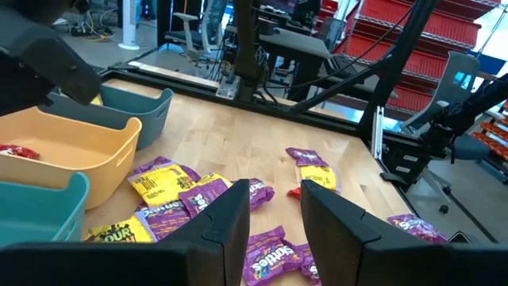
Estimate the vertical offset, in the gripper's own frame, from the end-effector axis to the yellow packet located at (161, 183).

122 millimetres down

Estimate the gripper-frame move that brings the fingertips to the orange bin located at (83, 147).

285 millimetres to the left / 85 millimetres down / 282 millimetres forward

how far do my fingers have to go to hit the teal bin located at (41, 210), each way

243 millimetres to the left / 105 millimetres down / 137 millimetres forward

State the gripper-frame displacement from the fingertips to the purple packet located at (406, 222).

258 millimetres to the right / 229 millimetres down / 288 millimetres forward

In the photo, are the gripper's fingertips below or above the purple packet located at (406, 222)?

Above

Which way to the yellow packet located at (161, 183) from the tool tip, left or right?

Left

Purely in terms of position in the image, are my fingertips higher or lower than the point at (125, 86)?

Lower

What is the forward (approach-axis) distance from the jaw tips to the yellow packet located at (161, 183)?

Roughly 233 millimetres

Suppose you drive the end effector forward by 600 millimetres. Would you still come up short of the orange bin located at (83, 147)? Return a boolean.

False

